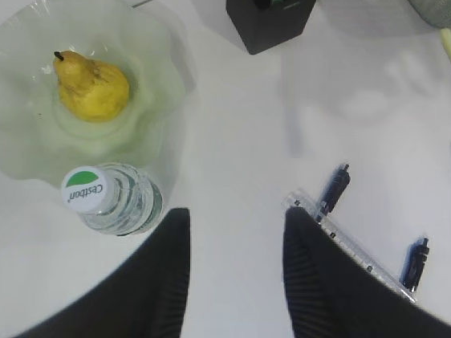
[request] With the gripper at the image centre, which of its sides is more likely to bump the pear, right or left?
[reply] Left.
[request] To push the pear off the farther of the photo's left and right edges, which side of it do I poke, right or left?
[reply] Left.
